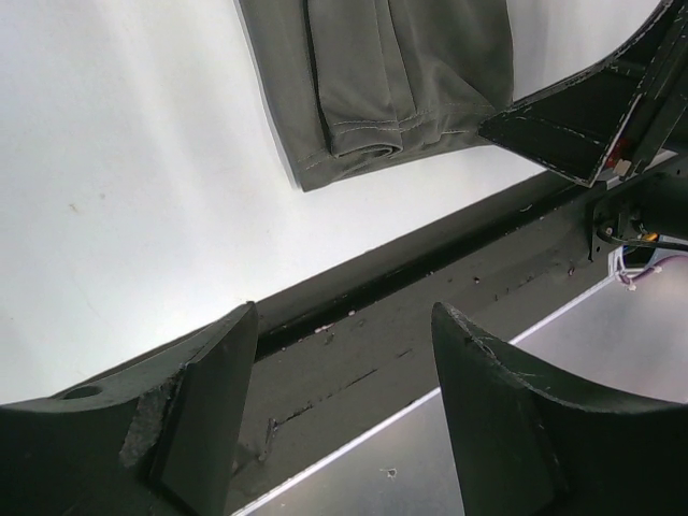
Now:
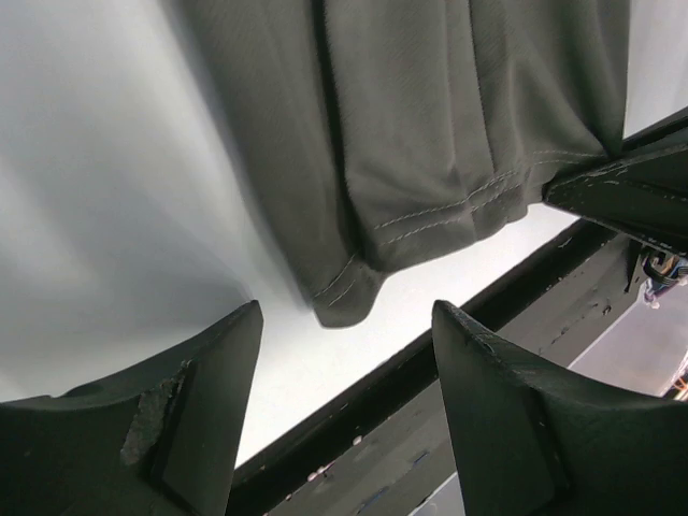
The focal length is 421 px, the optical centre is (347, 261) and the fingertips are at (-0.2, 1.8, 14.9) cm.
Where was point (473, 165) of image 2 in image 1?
[402, 103]
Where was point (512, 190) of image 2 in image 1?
[428, 122]
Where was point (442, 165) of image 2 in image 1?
[380, 99]
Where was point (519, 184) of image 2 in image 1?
[433, 119]
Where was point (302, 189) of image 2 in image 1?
[294, 100]
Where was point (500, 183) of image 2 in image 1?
[420, 117]
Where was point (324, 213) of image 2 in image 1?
[307, 117]
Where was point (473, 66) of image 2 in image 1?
[395, 39]
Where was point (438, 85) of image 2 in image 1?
[374, 48]
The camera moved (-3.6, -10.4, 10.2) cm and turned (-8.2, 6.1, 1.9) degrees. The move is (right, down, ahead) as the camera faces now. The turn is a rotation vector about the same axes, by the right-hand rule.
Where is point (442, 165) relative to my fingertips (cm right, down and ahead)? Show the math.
Match in image 1: (380, 99)
Lens distortion: small
Without the rotation = (380, 99) rotated by (8.2, -6.1, -1.9) degrees = (329, 25)
Disparity in y = 25 - 165 = -140 px
Pixels from centre = 25 - 261 = -236 px
Depth = (focal length · move down - pixels from centre · move ahead) / disparity = (421 · (-10.4) - (-236) · 10.2) / (-140) = (-4378.4 - (-2407.2)) / (-140) = -1971.2 / (-140) = 14.1 cm
Right of the camera = (x - centre x) · depth / focal length = (442 - 347) · 14.1 / 421 = 3.2 cm
Down from the camera = (y - centre y) · depth / focal length = (165 - 261) · 14.1 / 421 = -3.2 cm
From the fingertips = (right, down, depth) - fingertips = (3.2, -3.2, 14.1) - (-0.2, 1.8, 14.9) = (3.4, -5.0, -0.8) cm
If I closed now, would that point be between the fingertips? no
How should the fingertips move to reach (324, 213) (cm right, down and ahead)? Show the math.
Match in image 1: (307, 117)
Lens distortion: small
Without the rotation = (307, 117) rotated by (8.2, -6.1, -1.9) degrees = (251, 45)
Disparity in y = 45 - 213 = -168 px
Pixels from centre = 45 - 261 = -216 px
Depth = (focal length · move down - pixels from centre · move ahead) / disparity = (421 · (-10.4) - (-216) · 10.2) / (-168) = (-4378.4 - (-2203.2)) / (-168) = -2175.2 / (-168) = 12.9 cm
Right of the camera = (x - centre x) · depth / focal length = (324 - 347) · 12.9 / 421 = -0.7 cm
Down from the camera = (y - centre y) · depth / focal length = (213 - 261) · 12.9 / 421 = -1.5 cm
From the fingertips = (right, down, depth) - fingertips = (-0.7, -1.5, 12.9) - (-0.2, 1.8, 14.9) = (-0.5, -3.3, -2.0) cm
If I closed now, would that point be between the fingertips? no
